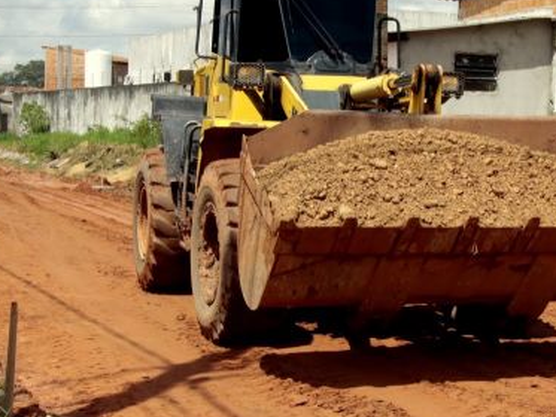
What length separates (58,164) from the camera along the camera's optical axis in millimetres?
34900

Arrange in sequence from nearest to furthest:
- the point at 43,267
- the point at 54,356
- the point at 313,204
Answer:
the point at 313,204 < the point at 54,356 < the point at 43,267

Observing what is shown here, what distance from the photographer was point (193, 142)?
399 inches

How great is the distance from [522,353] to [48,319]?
4210 mm

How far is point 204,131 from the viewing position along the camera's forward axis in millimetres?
8860

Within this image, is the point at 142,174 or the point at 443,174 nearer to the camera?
the point at 443,174

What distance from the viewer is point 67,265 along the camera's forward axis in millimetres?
13127

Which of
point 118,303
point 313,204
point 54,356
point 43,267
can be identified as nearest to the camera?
point 313,204

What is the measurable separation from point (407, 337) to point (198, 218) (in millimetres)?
1857

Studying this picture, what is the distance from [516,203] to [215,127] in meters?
2.73

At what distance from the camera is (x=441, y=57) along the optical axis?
21.0m

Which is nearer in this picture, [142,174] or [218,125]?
[218,125]

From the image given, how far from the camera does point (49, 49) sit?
6274 cm

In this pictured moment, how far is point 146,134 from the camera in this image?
31.1 metres

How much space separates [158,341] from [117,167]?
21186 mm

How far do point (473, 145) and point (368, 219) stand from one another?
1341mm

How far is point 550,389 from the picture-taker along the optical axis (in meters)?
6.94

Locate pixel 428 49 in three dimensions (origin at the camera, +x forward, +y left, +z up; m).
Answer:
(21.38, -2.91, 3.07)

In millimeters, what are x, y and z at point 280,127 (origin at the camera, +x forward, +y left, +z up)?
(7406, -20, 541)

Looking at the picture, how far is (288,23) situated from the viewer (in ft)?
30.6

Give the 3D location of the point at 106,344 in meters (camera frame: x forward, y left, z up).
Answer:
(8.71, 1.33, -1.06)

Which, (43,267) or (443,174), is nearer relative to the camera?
(443,174)

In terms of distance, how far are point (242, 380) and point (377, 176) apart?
1.64m
